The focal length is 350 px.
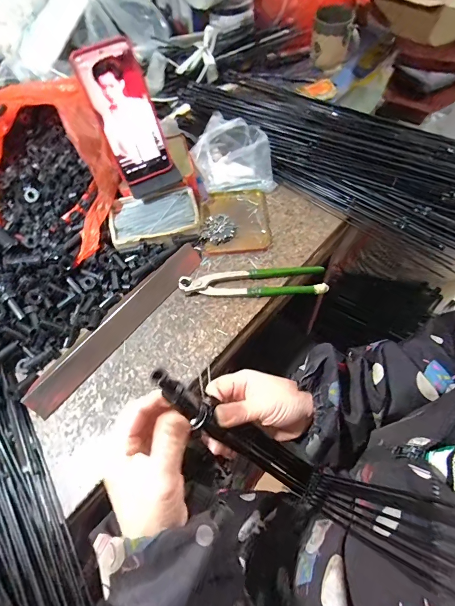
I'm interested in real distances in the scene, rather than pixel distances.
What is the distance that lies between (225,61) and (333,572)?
2.793 feet

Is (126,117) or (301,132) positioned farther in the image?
(301,132)

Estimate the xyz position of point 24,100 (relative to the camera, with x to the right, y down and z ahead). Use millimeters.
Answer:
(-295, -294, 508)

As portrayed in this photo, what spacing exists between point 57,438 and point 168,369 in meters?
0.15

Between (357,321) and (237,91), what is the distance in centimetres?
51.7

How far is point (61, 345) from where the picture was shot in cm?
46.8

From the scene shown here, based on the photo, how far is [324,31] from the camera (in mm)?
767

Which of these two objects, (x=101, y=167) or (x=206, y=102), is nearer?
(x=101, y=167)

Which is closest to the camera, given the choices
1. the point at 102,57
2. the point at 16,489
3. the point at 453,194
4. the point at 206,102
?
the point at 16,489

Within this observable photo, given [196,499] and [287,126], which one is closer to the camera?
[196,499]

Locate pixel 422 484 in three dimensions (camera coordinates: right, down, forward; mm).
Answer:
(130, 121, 234)

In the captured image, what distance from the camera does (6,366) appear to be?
0.45 m

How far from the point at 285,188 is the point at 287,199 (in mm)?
23

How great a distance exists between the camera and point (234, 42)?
0.71 m

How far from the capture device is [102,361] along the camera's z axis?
0.46 metres

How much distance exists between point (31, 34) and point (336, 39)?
2.053ft

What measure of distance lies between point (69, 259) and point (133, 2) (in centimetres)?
53.7

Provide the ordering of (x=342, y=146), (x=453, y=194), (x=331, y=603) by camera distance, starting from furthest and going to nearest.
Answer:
(x=342, y=146) → (x=453, y=194) → (x=331, y=603)

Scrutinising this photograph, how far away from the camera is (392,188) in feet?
1.71

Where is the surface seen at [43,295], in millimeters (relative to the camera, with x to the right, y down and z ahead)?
(-243, -10, 460)

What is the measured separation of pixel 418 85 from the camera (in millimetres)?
1374

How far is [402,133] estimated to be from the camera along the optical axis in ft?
1.87

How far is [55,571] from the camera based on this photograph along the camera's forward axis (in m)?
0.35
